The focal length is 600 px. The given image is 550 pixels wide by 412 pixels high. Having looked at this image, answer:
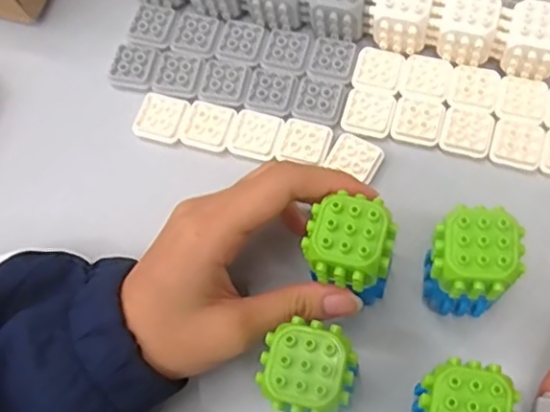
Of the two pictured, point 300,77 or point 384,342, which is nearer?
point 384,342

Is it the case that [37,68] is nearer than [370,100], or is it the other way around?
[370,100]

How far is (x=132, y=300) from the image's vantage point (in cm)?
26.9

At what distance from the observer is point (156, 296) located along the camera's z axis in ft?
0.861

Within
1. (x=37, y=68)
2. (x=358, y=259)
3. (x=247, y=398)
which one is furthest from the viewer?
(x=37, y=68)

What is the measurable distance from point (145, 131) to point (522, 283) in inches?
8.89

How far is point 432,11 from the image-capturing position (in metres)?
0.333

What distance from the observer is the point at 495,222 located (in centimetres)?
23.7

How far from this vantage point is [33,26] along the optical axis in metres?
0.401

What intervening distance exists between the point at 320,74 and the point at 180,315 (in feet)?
0.560

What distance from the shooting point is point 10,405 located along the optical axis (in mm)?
258

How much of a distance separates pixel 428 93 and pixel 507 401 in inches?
7.48

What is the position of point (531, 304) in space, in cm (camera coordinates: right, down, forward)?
(13.5, 5.1, 29.8)

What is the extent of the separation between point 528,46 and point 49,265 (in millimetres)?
274

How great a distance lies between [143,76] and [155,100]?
0.021m

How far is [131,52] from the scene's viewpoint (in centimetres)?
37.7

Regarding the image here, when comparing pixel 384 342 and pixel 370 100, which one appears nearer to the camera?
pixel 384 342

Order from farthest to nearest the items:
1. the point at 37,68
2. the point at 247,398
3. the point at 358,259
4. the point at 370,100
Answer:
the point at 37,68 → the point at 370,100 → the point at 247,398 → the point at 358,259

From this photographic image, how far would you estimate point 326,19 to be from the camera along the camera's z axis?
34.8 cm

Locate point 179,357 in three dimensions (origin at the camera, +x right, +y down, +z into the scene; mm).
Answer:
(-40, 66, 263)

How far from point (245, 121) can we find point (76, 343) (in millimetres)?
153

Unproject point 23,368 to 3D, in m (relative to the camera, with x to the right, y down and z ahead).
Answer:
(-0.104, 0.069, 0.263)

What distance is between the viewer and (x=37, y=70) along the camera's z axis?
39.0cm
